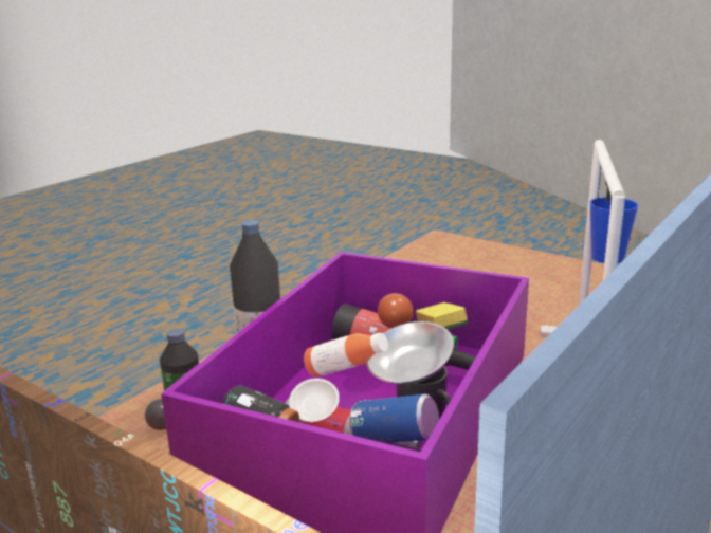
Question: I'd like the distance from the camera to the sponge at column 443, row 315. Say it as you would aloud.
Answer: One hundred thirty-two centimetres

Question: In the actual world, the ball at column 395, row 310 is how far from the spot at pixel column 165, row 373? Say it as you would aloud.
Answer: Forty-two centimetres

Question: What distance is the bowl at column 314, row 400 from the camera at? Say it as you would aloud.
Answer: One hundred nineteen centimetres

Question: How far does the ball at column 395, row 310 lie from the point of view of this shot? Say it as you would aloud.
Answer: One hundred thirty-four centimetres

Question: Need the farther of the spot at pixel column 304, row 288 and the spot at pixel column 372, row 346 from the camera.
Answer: The spot at pixel column 304, row 288

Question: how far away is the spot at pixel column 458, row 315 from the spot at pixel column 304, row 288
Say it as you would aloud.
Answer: Thirty centimetres

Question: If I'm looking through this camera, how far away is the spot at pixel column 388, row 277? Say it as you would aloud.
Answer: One hundred fifty-one centimetres

